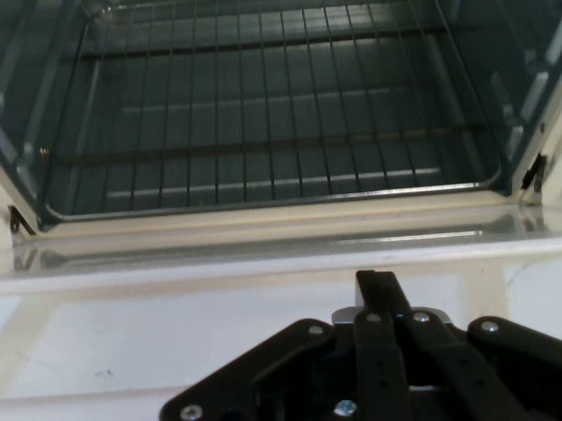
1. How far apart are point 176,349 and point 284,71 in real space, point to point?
Roughly 289 millimetres
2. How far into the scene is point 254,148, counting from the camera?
Roughly 484 millimetres
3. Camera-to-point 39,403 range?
Roughly 391 millimetres
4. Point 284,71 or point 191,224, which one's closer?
Point 191,224
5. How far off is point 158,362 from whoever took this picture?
Roughly 405 millimetres
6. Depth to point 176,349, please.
Roughly 410 millimetres
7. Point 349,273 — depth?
Roughly 440 millimetres
